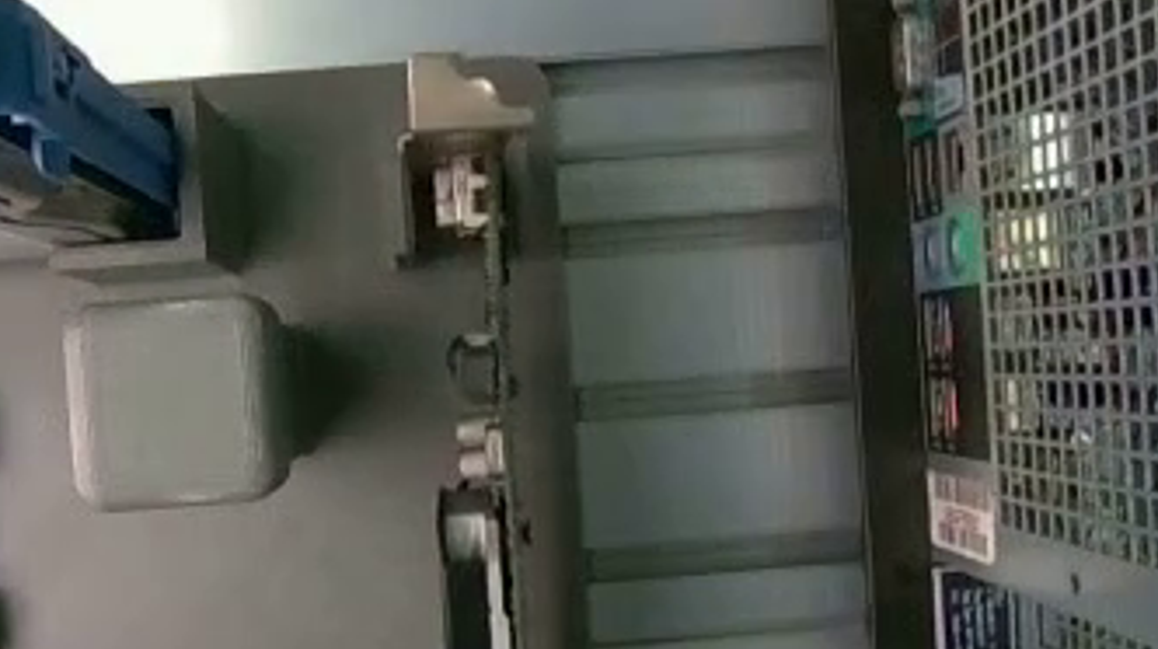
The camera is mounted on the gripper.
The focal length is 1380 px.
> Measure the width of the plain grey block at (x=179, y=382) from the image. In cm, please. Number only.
3.0
